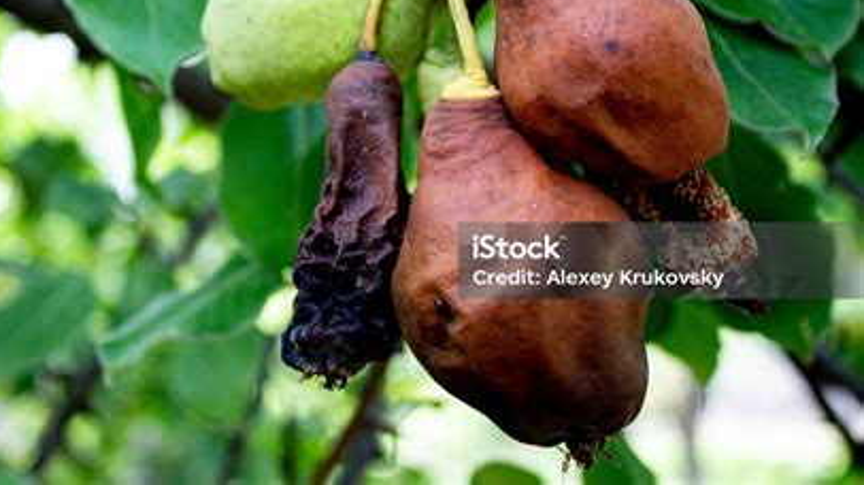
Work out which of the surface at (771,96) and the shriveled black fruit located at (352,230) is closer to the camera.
The shriveled black fruit located at (352,230).

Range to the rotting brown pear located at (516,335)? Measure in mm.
403 mm.

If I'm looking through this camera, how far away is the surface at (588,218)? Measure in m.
0.414 m.

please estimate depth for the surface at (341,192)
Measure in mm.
444 mm.

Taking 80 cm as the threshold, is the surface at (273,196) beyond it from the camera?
No.

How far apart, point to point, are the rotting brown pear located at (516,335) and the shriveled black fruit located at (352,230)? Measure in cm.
5.0 cm.

